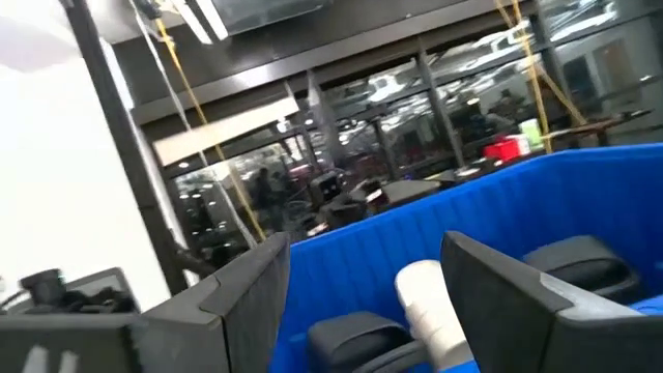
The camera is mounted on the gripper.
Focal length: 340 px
**For this image, determine the depth of the point at (157, 142).
[A] 6.4 feet [B] 11.0 feet**
B

**What's the distance between the point at (424, 76) and the point at (188, 257)?
[A] 11.7 feet [B] 16.9 feet**
A

**The point at (235, 63) and the point at (81, 256): which is further from the camera?
[A] the point at (235, 63) [B] the point at (81, 256)**
A

**closer one? the point at (569, 90) / the point at (188, 257)
[A] the point at (188, 257) [B] the point at (569, 90)**
A

**In the actual world, the point at (235, 63) is how far from the point at (157, 142)?
[A] 2.6 feet [B] 1.8 feet [C] 5.2 feet [D] 3.7 feet**
D

**Could you estimate how far the point at (557, 20) is from the camera?
[A] 22.5 feet [B] 41.2 feet [C] 12.3 feet [D] 6.7 feet**
C

